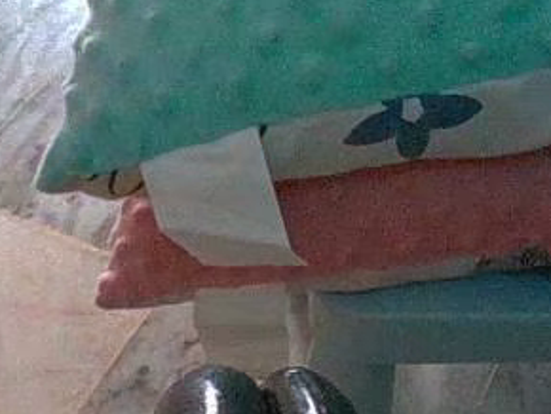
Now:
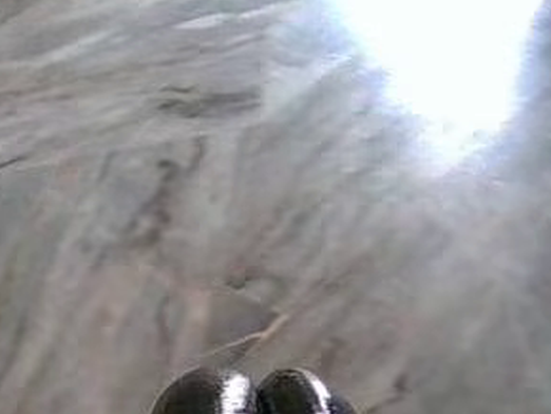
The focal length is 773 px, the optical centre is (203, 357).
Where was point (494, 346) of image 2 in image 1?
hidden
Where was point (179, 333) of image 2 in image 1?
out of view
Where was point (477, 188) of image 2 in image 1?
hidden
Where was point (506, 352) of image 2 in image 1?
hidden
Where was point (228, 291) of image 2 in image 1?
out of view
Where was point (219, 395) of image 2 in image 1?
on the gripper
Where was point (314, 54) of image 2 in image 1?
out of view
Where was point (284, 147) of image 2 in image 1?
out of view
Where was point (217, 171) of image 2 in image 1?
out of view
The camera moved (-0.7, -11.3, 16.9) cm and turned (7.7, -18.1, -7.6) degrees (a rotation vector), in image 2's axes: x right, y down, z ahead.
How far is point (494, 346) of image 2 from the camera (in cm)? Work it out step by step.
Same point in image 1: hidden, so can't triangulate
Estimated depth ≈ 74.0 cm
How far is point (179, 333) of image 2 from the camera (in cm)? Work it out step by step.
Same point in image 1: out of view, so can't triangulate
Estimated depth ≈ 87.5 cm
